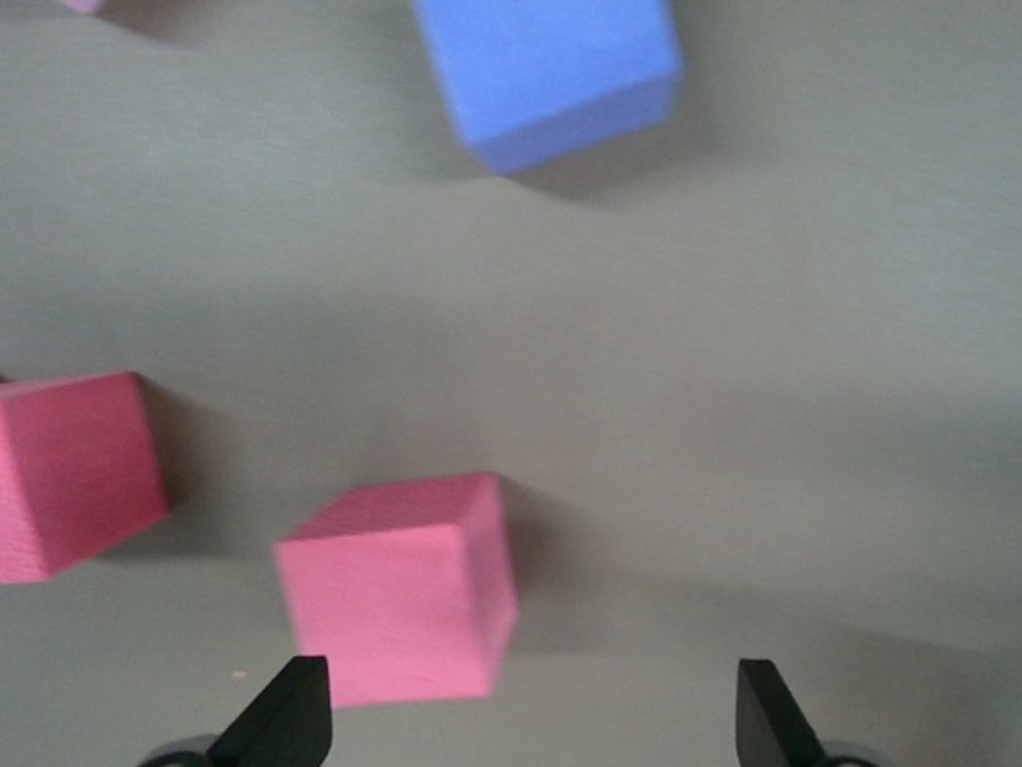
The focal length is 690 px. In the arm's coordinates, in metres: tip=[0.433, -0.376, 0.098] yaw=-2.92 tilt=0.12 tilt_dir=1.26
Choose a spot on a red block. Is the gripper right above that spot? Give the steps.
Red block: pixel (402, 591)
Where the gripper would land: (566, 542)
Gap right in the picture ~ -0.047 m
Gap up in the picture ~ 0.005 m, ignoring height (the point only appears below the landing spot because of the viewpoint)
Picture right, in the arm's axes = (cos(yaw), sin(yaw)) = (cos(-2.92), sin(-2.92)) = (-0.976, -0.220)
Picture up, in the arm's axes = (-sin(yaw), cos(yaw)) = (0.220, -0.976)
Move = gap right * picture right + gap up * picture up = -0.047 * (-0.976, -0.220) + 0.005 * (0.220, -0.976) = (0.047, 0.005) m
Goal = tip + move = (0.433, -0.376) + (0.047, 0.005) = (0.480, -0.371) m
Distance to move = sqrt(0.047**2 + 0.005**2) = 0.047 m
Lined up (within 0.02 m)? 0.047 >= 0.02, so no
